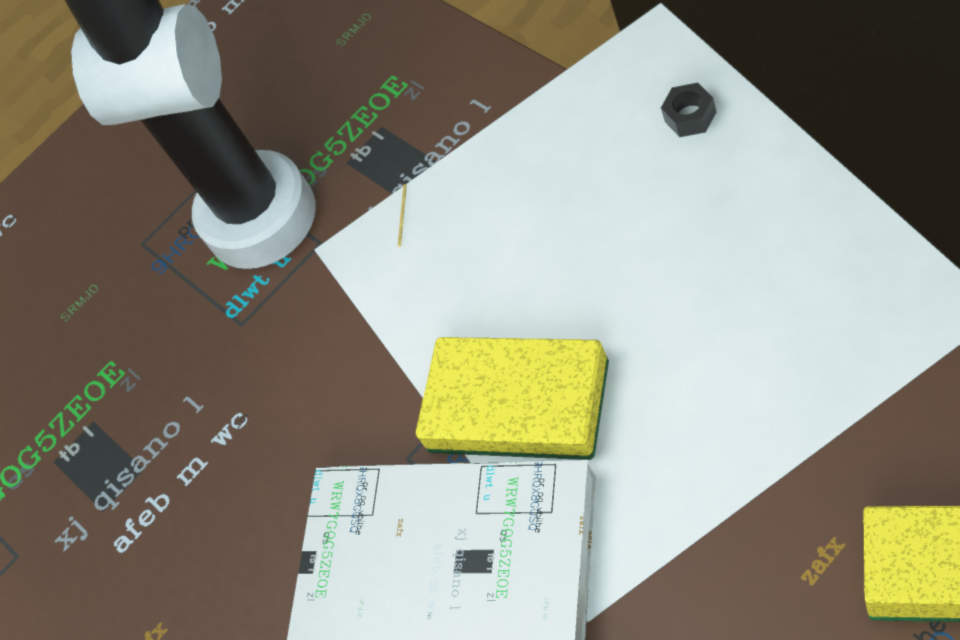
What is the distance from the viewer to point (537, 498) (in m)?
0.89

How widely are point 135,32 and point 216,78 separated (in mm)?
72

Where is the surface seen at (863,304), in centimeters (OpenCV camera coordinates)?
(24.1, -1.0, 92.4)

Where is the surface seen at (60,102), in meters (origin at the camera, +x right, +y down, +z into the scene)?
(-0.659, -0.342, 2.307)

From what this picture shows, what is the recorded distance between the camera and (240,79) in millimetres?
1184

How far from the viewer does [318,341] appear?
103.2 centimetres

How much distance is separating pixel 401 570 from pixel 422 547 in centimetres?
1.9

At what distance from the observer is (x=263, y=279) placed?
1.07m

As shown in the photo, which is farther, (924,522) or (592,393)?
(592,393)

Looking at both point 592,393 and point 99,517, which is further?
point 99,517

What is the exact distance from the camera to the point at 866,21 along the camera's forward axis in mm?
1356

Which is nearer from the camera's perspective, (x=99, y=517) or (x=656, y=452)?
(x=656, y=452)

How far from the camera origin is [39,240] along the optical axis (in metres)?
1.16

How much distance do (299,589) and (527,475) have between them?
0.16 meters

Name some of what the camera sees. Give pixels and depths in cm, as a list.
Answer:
- sponge (514, 397): 93.1 cm
- nut (684, 100): 103.5 cm

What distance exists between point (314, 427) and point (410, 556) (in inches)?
5.51

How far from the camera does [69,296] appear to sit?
112.0 centimetres

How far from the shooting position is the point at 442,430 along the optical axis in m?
0.93
